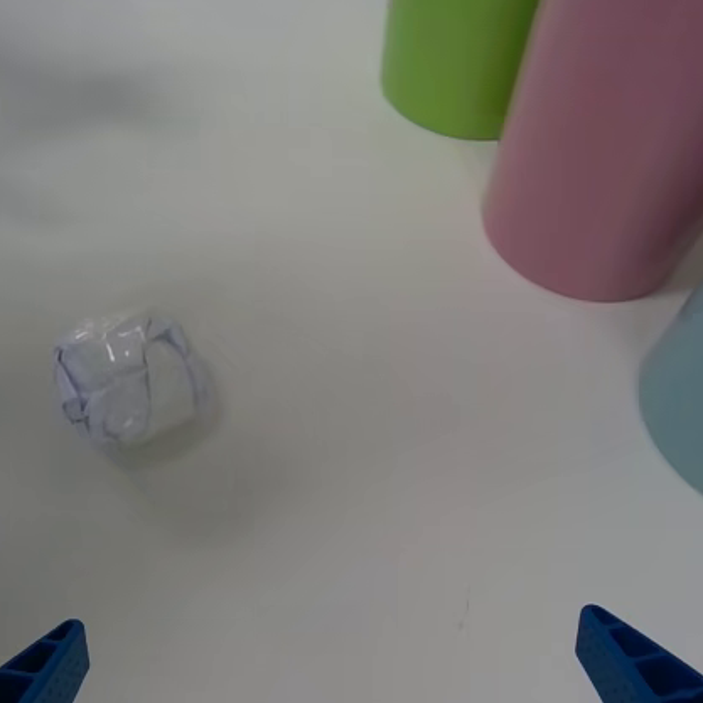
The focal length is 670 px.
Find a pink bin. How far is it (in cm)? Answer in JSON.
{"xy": [622, 105], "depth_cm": 34.4}
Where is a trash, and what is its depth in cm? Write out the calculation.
Location: (128, 381)
Endpoints: (63, 410), (190, 349)
Span in the image = sqrt((190 - 63)^2 + (410 - 349)^2) = 141 px
True span: about 7.3 cm
Distance from the camera = focal length * true span / span in the image = 670 * 7.3 / 141 = 34.7 cm
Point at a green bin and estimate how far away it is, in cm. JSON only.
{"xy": [471, 19], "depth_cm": 45.1}
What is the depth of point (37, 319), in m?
0.422
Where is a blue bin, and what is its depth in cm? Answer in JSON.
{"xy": [698, 391], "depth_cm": 36.2}
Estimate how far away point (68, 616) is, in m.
0.334
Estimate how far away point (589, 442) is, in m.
0.401
